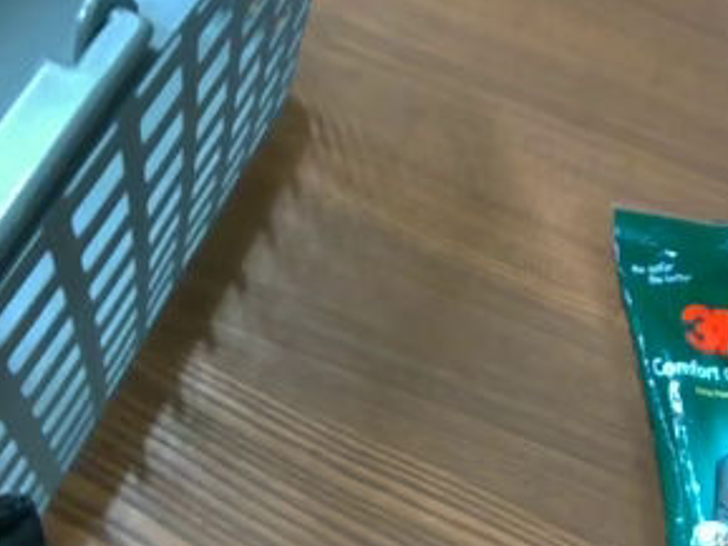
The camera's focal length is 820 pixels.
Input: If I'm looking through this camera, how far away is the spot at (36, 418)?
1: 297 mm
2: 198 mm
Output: 1
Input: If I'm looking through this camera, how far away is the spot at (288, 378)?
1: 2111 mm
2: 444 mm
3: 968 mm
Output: 2
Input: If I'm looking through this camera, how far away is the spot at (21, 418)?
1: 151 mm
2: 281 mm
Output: 2
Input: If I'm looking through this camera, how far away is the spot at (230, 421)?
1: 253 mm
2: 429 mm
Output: 2
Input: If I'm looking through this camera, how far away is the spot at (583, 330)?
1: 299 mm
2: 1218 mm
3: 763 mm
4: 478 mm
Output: 4
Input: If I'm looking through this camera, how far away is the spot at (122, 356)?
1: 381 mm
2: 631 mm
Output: 1
